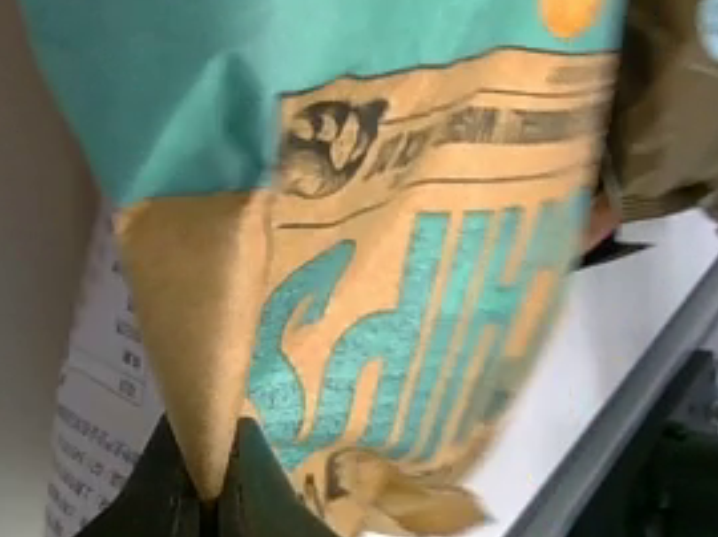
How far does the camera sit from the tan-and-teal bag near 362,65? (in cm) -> 12.2 cm
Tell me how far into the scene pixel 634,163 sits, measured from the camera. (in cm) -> 37.9 cm
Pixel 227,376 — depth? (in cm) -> 11.0 cm
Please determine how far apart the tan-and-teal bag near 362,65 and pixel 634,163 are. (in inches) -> 10.8 in
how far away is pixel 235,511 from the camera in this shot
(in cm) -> 10.4 cm
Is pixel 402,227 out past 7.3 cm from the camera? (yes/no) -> Yes
